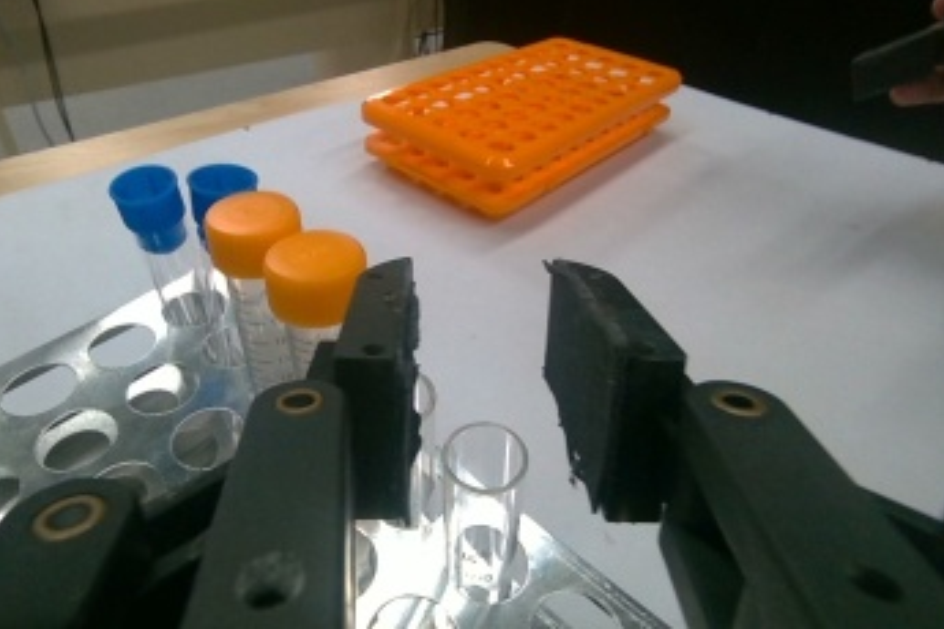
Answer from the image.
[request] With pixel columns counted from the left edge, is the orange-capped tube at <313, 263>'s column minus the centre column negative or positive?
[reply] Negative.
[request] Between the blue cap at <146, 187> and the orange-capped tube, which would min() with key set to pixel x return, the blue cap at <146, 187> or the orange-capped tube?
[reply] The blue cap.
